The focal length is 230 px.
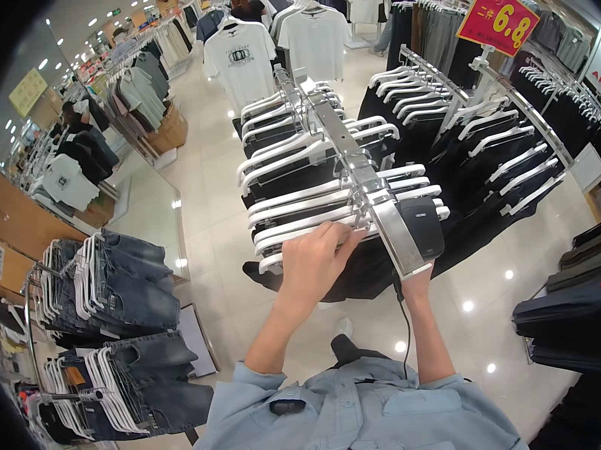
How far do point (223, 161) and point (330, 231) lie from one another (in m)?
2.252

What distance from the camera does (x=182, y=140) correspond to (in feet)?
7.877

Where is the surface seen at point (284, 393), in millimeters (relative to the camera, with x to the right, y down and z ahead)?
(-33, 272, 305)

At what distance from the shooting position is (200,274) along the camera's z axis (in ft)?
6.249

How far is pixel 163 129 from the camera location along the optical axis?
203.4cm

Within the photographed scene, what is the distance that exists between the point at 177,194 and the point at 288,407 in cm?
225.1

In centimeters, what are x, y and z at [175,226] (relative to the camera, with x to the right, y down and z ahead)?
(-116.4, 0.5, 193.4)

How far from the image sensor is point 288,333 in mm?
314

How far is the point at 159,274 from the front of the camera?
3.971ft

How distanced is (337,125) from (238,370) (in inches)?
17.45

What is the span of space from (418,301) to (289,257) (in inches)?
8.65

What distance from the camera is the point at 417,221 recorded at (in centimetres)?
30.2

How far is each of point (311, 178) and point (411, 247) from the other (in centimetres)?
38.2

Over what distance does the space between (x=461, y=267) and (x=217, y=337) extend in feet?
6.510

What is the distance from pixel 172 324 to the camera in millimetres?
1082

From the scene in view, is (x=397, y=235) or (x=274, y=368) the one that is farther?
(x=274, y=368)

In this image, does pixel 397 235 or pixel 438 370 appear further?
pixel 438 370

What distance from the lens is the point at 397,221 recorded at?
9.14 inches

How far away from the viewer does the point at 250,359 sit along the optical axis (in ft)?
1.164

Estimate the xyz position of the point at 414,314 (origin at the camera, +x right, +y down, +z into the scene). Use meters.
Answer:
(0.193, 0.155, 0.343)
